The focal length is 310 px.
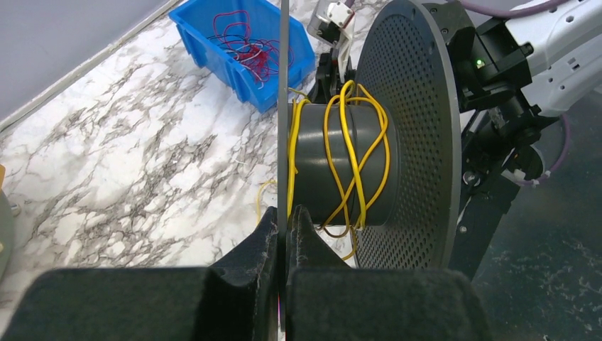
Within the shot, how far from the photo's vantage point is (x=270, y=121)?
602 mm

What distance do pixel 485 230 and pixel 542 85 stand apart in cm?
24.1

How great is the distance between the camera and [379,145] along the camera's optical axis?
161 mm

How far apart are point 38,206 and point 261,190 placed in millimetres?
387

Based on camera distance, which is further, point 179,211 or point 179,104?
point 179,104

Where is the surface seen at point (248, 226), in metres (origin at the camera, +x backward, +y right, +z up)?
(-0.519, -0.094, -0.089)

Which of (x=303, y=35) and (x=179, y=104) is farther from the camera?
(x=179, y=104)

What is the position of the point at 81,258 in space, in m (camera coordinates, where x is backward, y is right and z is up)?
(-0.494, -0.362, -0.138)

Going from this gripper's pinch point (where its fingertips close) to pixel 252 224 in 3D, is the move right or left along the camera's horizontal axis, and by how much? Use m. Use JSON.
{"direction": "left", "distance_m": 0.080}

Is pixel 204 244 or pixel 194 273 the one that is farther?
pixel 204 244

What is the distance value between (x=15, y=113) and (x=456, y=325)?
82.8 cm

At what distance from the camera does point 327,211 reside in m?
0.167

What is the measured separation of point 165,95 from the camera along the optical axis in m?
0.624

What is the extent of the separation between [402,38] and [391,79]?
0.021 meters

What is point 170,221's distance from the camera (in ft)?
1.707

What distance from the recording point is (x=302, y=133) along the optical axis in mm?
163

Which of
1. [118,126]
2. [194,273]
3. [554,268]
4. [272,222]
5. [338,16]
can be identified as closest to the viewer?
[194,273]

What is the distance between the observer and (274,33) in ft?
2.017

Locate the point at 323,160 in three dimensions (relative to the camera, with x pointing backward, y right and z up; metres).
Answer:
(-0.161, 0.010, 0.007)

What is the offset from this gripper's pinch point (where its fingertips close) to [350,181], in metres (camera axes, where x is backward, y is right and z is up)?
(-0.012, 0.032, 0.015)

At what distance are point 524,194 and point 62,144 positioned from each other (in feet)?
2.825

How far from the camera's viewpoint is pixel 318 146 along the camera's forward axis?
16.2 centimetres

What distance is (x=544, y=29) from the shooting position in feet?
0.977

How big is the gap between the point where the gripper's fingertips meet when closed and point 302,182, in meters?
0.020

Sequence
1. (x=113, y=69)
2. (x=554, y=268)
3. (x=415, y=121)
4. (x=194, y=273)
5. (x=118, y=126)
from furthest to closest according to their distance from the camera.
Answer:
(x=113, y=69) > (x=118, y=126) > (x=554, y=268) > (x=415, y=121) > (x=194, y=273)

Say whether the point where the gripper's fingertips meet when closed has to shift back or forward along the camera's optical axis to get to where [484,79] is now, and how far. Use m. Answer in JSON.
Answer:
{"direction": "forward", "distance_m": 0.171}

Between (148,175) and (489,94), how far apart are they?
538 millimetres
